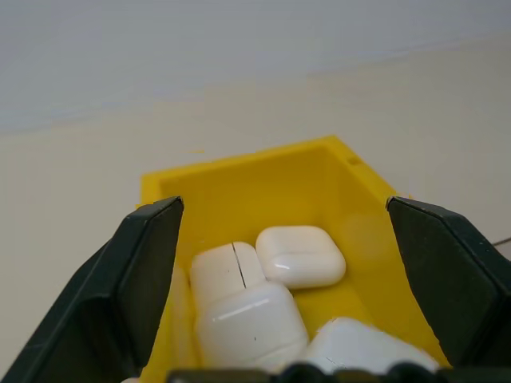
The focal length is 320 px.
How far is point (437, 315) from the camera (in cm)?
7.6
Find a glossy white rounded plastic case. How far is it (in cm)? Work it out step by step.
Position in the image: (300, 257)
Edges: (259, 258), (341, 255)
Span in pixels = sqrt((341 - 259)^2 + (258 - 255)^2) = 82 px
True span: about 5.2 cm
Distance = focal length * true span / span in pixels = 320 * 5.2 / 82 = 20.3 cm
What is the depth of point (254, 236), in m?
0.224
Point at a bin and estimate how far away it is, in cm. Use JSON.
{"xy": [101, 330], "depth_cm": 6.0}
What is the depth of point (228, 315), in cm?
16.6
